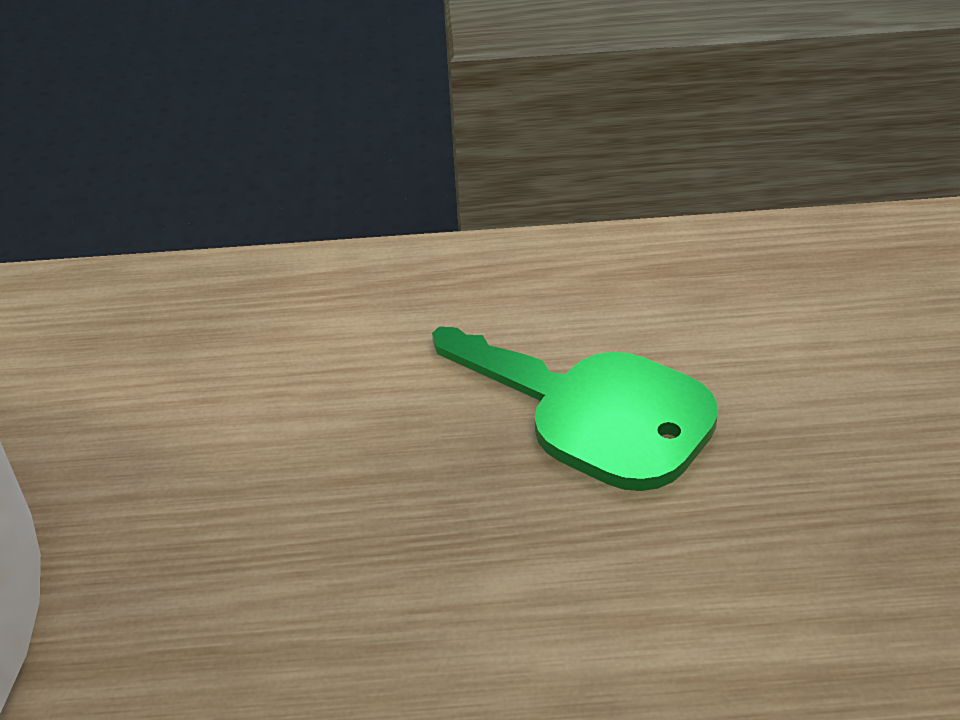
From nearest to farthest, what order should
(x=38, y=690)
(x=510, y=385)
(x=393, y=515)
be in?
(x=38, y=690) → (x=393, y=515) → (x=510, y=385)

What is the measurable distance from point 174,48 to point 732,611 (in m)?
2.28

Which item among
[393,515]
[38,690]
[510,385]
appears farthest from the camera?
[510,385]

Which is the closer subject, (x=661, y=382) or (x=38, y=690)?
(x=38, y=690)

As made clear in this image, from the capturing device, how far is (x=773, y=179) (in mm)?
1237

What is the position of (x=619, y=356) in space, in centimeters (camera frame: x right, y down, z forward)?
(2.5, -0.1, 21.9)

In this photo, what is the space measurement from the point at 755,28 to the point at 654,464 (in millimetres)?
1030

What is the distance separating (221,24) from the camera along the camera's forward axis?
2.36 m

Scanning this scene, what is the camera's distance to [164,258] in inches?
9.94

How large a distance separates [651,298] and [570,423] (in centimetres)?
4.1

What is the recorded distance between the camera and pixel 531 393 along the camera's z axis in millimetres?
215

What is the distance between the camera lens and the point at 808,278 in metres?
0.24

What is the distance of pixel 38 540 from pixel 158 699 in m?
0.04

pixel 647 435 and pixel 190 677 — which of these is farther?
pixel 647 435

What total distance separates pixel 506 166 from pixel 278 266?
97.7 centimetres

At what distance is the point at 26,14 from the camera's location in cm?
242.8

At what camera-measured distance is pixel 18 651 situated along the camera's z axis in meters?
0.17

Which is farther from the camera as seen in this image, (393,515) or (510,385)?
(510,385)

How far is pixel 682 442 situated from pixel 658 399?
1.1cm

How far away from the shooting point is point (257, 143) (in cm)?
201.4

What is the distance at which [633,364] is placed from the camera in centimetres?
21.7

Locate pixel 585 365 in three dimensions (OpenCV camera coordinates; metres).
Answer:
(0.019, 0.001, 0.217)

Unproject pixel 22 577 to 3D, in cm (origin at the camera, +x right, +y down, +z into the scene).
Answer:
(-6.6, 3.1, 17.5)
